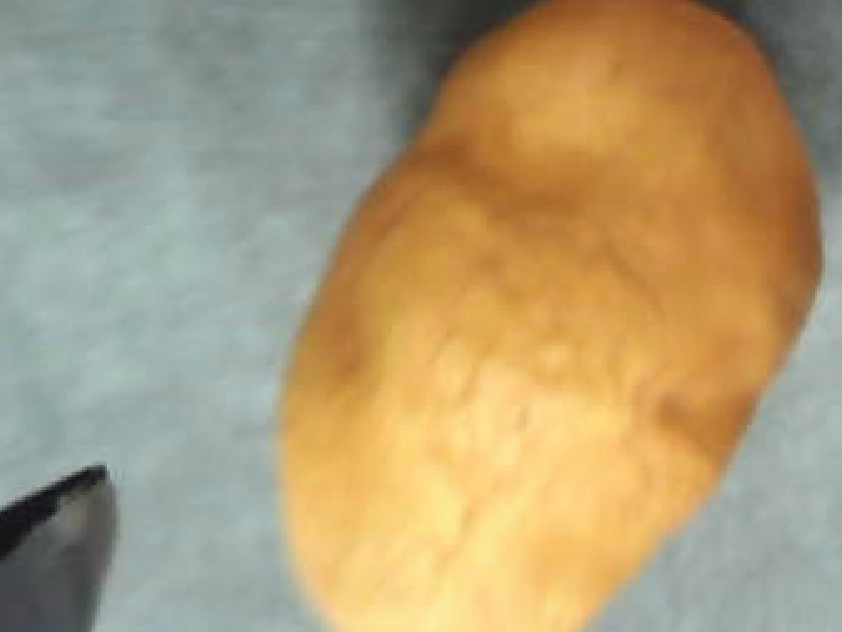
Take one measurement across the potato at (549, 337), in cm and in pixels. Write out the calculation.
Physical span ≈ 5.3 cm
Edge pixels: (346, 228), (737, 438)
Apparent span = √((737 − 346)² + (438 − 228)²) = 444 px
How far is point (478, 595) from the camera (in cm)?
13.6
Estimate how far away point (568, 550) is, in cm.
13.1
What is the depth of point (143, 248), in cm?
19.6
